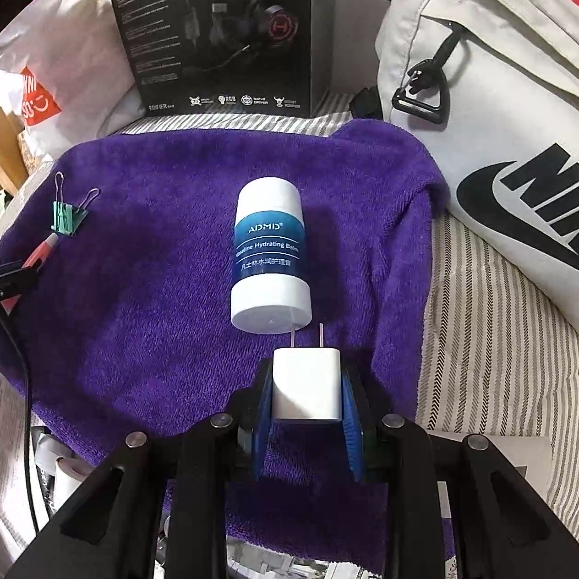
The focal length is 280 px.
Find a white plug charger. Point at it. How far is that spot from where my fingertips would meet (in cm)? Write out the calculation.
Where the fingertips would meet: pixel (310, 372), depth ≈ 12.9 cm
White plug charger: pixel (305, 375), depth ≈ 10.4 cm
Ahead = object depth − fingertip depth = 10.4 − 12.9 = -2.5 cm
Right of the fingertips ≈ -0.2 cm
Down from the fingertips ≈ -0.6 cm
Total distance = √(ahead² + right² + down²) = √((-2.5)² + (-0.2)² + (-0.6)²) = 2.6 cm
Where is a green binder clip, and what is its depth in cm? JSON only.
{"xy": [73, 218], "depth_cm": 16.6}
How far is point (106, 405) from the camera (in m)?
0.119
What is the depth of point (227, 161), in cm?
17.7
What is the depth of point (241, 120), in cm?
23.8
